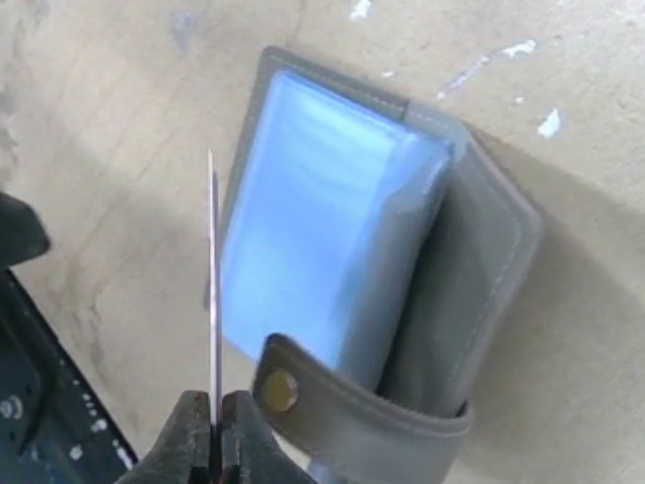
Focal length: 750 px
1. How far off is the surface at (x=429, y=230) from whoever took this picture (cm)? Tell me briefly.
The surface at (x=429, y=230) is at a depth of 22.7 cm.
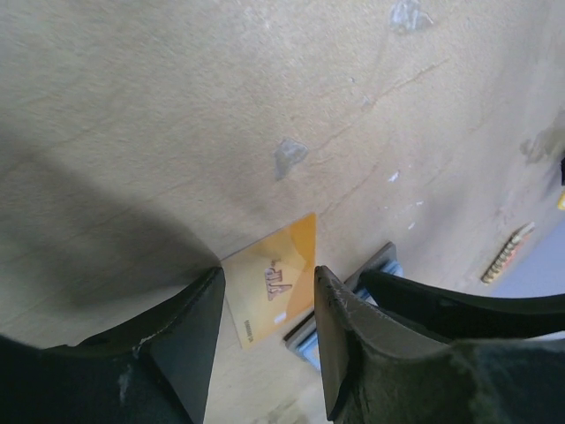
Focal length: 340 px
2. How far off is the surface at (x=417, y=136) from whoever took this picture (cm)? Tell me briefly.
The surface at (x=417, y=136) is at a depth of 18.4 cm.
